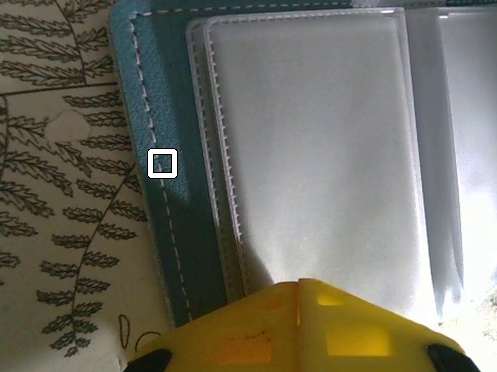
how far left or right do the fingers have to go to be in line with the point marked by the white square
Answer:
2.7 centimetres left, roughly.
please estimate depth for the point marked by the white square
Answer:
Roughly 8.2 centimetres.
